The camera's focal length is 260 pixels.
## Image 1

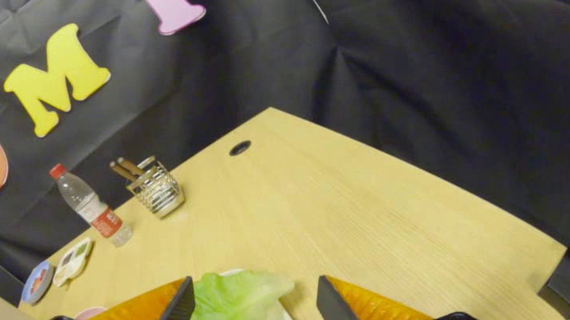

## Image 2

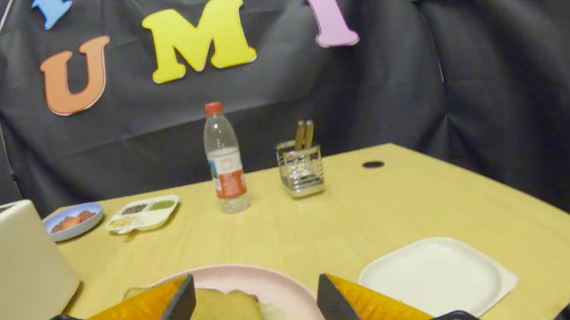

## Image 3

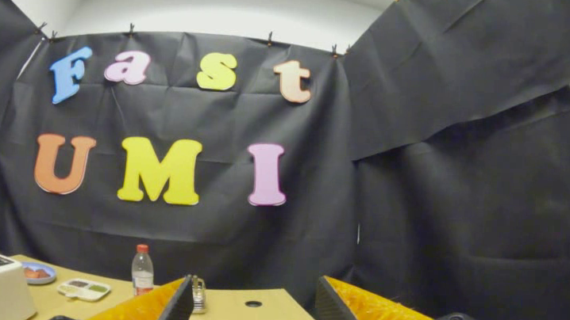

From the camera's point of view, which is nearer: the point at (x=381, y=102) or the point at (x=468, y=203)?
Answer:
The point at (x=468, y=203), by the look of it.
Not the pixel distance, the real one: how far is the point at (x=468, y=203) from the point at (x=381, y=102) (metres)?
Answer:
That's roughly 0.658 m.
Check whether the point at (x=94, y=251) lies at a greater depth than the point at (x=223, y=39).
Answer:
no
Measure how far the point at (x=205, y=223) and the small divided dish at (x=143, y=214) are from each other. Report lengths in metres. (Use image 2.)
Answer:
That's roughly 0.171 m.
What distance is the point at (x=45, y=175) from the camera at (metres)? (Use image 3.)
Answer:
That's 0.764 m.
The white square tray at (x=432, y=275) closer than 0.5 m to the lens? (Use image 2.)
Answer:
yes
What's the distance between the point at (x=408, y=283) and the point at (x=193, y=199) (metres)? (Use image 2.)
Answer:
It's about 0.527 m.
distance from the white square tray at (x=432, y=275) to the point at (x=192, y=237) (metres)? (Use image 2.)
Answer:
About 0.379 m, straight-line.
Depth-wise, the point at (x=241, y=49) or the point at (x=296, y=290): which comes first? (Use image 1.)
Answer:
the point at (x=296, y=290)
